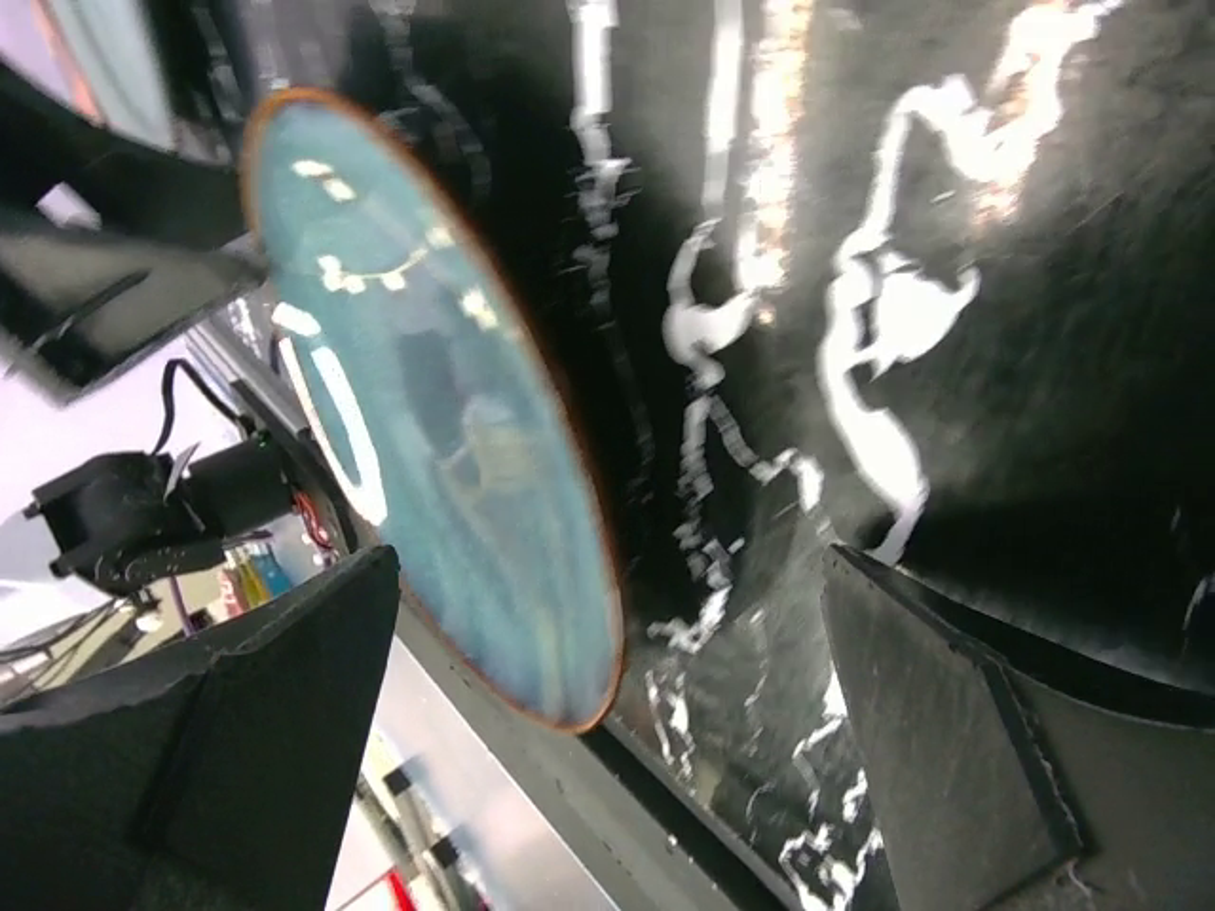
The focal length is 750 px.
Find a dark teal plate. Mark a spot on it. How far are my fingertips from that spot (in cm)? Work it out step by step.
Where the fingertips would meet: pixel (606, 560), depth ≈ 14.9 cm
Dark teal plate: pixel (414, 365), depth ≈ 26.7 cm
Forward = object depth - fingertip depth = 26.7 - 14.9 = 11.8 cm
Right of the fingertips ≈ -7.0 cm
Down from the fingertips ≈ -5.5 cm
Total distance = sqrt(forward^2 + right^2 + down^2) = sqrt(11.8^2 + (-7.0)^2 + (-5.5)^2) = 14.8 cm
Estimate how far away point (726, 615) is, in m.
0.197
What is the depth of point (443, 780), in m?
0.651
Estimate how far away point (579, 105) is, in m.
0.156
